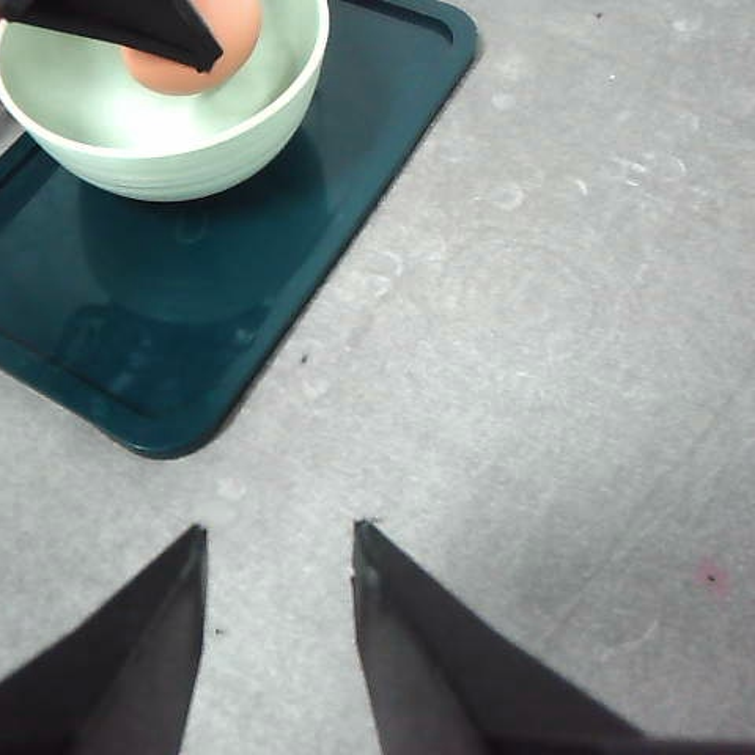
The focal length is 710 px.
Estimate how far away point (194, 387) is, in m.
0.275
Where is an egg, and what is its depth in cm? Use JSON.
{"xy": [167, 79], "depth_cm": 28.4}
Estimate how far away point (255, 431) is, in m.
0.271
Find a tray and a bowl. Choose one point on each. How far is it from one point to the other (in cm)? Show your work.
Tray: at (140, 313), depth ≈ 29.3 cm
Bowl: at (143, 153), depth ≈ 25.2 cm
Offset across the image ≈ 5.4 cm
Depth offset = 29.3 - 25.2 = 4.1 cm
Total distance = √(offset across the image² + depth offset²) = √(5.4² + 4.1²) = 6.8 cm
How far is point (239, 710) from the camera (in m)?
0.228
